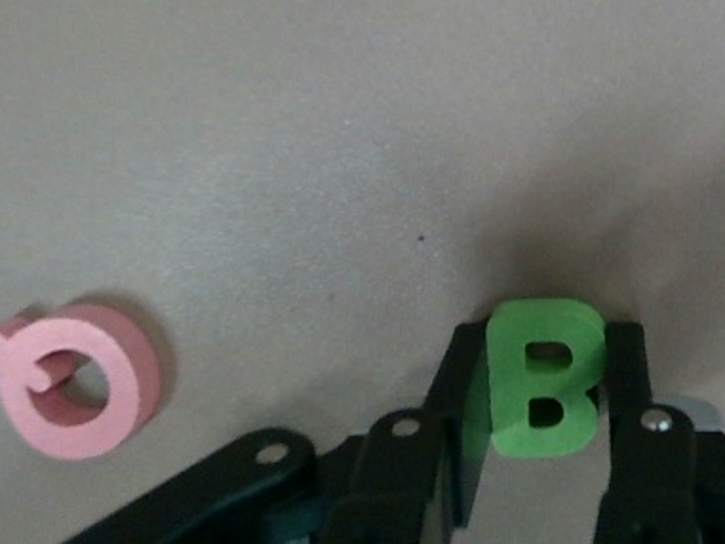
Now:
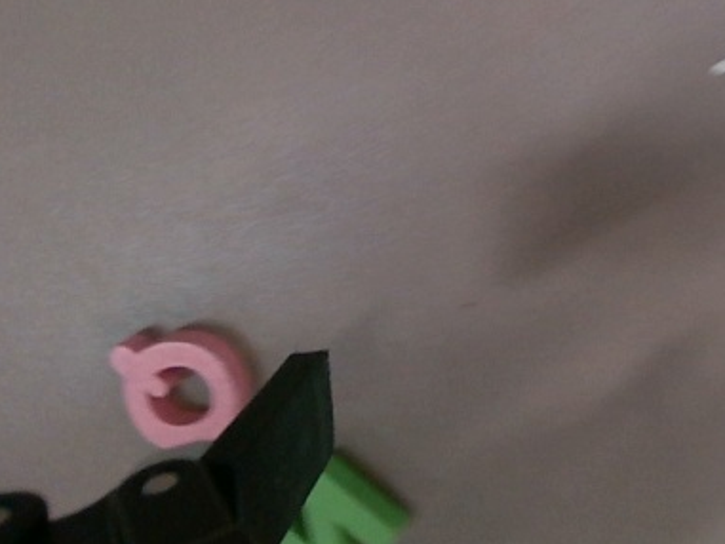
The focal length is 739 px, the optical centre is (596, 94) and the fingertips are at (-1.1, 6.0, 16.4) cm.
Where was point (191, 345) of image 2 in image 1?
[78, 321]
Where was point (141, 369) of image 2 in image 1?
[17, 359]
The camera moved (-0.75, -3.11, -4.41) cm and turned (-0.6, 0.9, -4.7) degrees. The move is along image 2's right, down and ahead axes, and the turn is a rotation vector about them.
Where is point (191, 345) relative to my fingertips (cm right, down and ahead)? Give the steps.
Match in image 1: (78, 321)
Lens distortion: small
Corrected for the turn = (78, 321) rotated by (0.6, -0.9, 4.7) degrees = (45, 271)
Disparity in x = 45 − 191 = -146 px
Pixels from centre = 45 − 596 = -551 px
Depth = (focal length × move right − pixels from centre × move ahead) / disparity = (739 × (-0.75) − (-551) × (-4.41)) / (-146) = (-554.25 − 2429.91) / (-146) = -2984.16 / (-146) = 20.4 cm
Right of the camera = (x − centre x) × depth / focal length = (191 − 596) × 20.4 / 739 = -11.2 cm
Down from the camera = (y − centre y) × depth / focal length = (345 − 94) × 20.4 / 739 = 6.9 cm
Offset = (right, down, depth) − fingertips = (-11.2, 6.9, 20.4) − (-1.1, 6.0, 16.4) = (-10.1, 0.9, 4.0) cm
Between the fingers? no
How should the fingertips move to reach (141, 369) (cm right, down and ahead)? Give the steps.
Match in image 1: (17, 359)
Lens distortion: small
Corrected for the turn = (17, 359) rotated by (0.6, -0.9, 4.7) degrees = (-20, 304)
Disparity in x = -20 − 141 = -161 px
Pixels from centre = -20 − 596 = -616 px
Depth = (focal length × move right − pixels from centre × move ahead) / disparity = (739 × (-0.75) − (-616) × (-4.41)) / (-161) = (-554.25 − 2716.56) / (-161) = -3270.81 / (-161) = 20.3 cm
Right of the camera ≈ -12.7 cm
Down from the camera ≈ 7.7 cm
Offset = (right, down, depth) − fingertips = (-12.7, 7.7, 20.3) − (-1.1, 6.0, 16.4) = (-11.6, 1.7, 3.9) cm
Between the fingers? no
